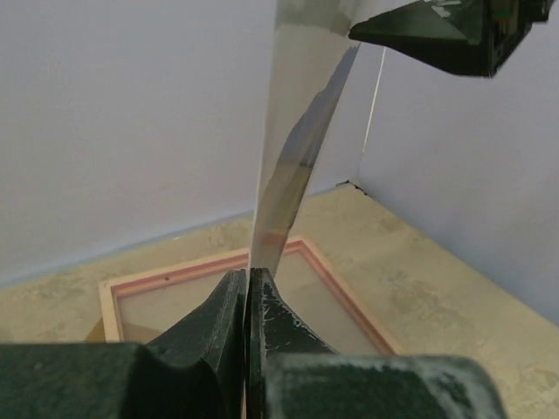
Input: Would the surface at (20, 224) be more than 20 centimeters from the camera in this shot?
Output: yes
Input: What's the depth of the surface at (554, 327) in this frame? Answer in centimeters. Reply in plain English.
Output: Seen from the camera, the surface at (554, 327) lies at a depth of 55 centimeters.
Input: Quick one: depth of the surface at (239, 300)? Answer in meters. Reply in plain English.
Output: From the lens, the surface at (239, 300) is about 0.11 meters away.
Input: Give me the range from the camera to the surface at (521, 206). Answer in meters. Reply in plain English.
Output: From the lens, the surface at (521, 206) is about 0.59 meters away.
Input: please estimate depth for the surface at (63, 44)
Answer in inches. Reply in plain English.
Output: Seen from the camera, the surface at (63, 44) lies at a depth of 18 inches.
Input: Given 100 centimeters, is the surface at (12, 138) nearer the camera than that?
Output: yes
